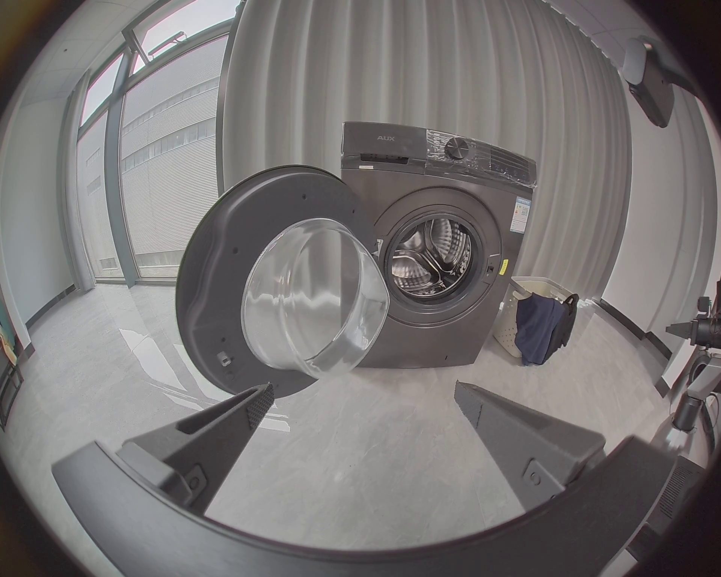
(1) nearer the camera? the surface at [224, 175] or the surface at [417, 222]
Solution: surface at [417, 222]
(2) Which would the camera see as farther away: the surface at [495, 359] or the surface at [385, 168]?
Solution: surface at [495, 359]
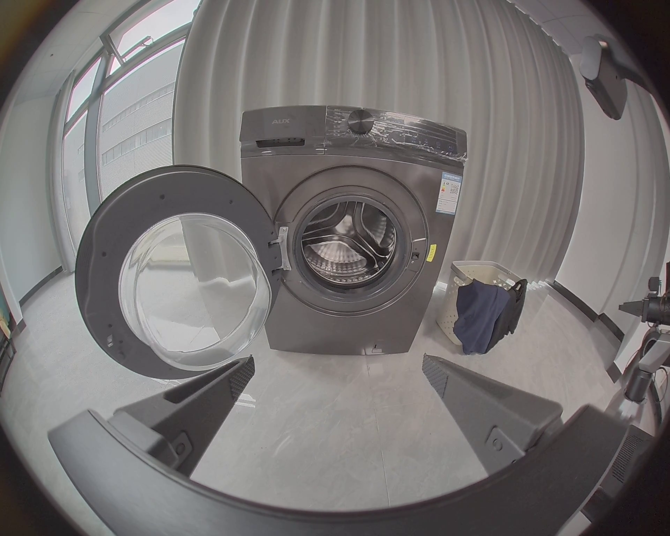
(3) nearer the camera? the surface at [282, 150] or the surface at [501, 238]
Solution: surface at [282, 150]
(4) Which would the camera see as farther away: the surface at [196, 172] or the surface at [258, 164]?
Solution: surface at [258, 164]
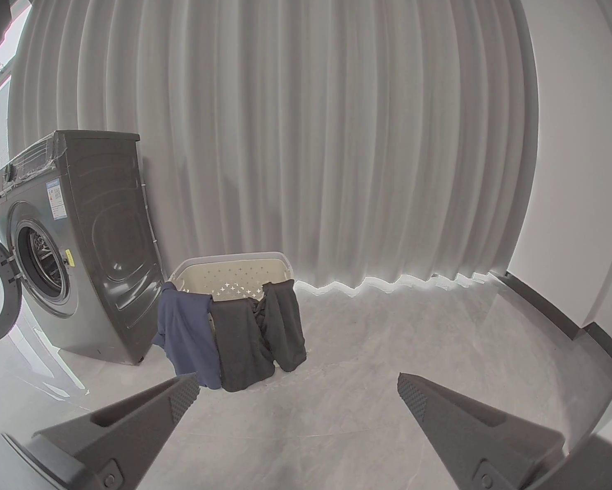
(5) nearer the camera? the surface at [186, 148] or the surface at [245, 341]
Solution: surface at [245, 341]
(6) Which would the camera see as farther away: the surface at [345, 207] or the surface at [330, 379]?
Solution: surface at [345, 207]
